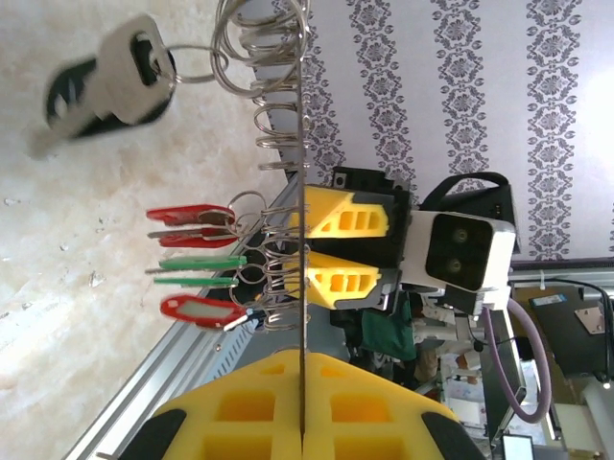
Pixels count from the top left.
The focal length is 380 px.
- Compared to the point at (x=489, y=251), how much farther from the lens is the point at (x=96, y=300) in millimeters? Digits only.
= 141
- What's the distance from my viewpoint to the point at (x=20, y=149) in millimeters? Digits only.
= 297
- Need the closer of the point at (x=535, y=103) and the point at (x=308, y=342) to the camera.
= point at (x=535, y=103)
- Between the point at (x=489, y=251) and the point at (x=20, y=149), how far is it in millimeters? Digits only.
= 349
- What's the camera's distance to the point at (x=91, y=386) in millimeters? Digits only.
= 335
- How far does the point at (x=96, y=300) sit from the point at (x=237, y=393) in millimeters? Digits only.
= 330
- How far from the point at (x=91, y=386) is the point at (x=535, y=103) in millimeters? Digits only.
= 748
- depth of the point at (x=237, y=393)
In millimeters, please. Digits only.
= 72
